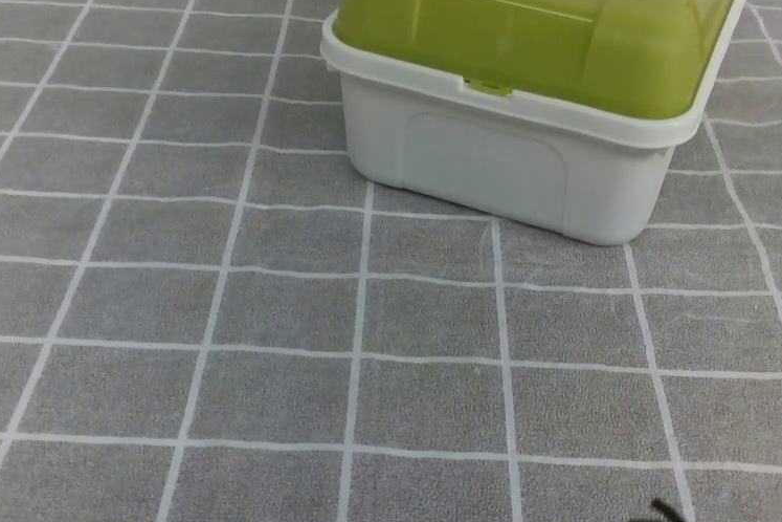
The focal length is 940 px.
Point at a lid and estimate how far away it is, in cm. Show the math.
Location: (588, 31)
Edges: (339, 39), (716, 39)
Apparent size = 716 - 339 = 377 px
True size ≈ 13.7 cm
Depth = focal length * true size / apparent size = 940 * 13.7 / 377 = 34.2 cm
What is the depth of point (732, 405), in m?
0.33
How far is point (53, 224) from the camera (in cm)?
38.1
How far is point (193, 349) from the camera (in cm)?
33.3
